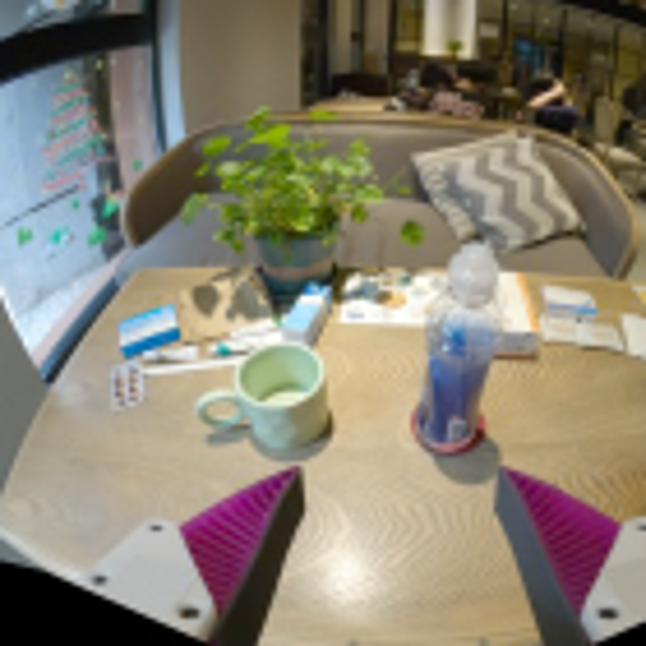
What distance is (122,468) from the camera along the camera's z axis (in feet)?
1.422

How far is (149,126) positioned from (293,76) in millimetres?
1842

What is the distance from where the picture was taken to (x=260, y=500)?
0.394 feet

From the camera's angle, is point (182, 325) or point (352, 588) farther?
point (182, 325)

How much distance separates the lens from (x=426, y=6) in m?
3.751

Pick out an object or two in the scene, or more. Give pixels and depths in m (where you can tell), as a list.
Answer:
- round wooden table (394,523): 0.365 m
- potted green plant (293,196): 0.566 m
- striped cushion (491,191): 1.227 m
- small card (583,316): 0.580 m
- pale green mug (283,394)
- clear plastic water bottle (463,352)

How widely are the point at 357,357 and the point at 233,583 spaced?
489 millimetres

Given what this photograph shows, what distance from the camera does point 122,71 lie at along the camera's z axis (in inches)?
51.47

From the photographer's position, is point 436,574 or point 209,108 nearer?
point 436,574

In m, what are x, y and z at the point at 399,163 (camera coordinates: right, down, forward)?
(0.282, -0.632, 1.491)

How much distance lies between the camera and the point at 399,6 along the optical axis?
14.749 feet

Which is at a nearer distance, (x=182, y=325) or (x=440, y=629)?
(x=440, y=629)

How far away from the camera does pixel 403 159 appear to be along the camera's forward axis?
1.478 m

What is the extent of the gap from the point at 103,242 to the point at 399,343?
4.639 feet

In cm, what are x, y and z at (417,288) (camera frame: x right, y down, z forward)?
(16.3, -6.1, 68.5)

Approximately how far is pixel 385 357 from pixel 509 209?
3.081 feet

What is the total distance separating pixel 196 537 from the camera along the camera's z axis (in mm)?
97

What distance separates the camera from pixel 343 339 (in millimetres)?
597
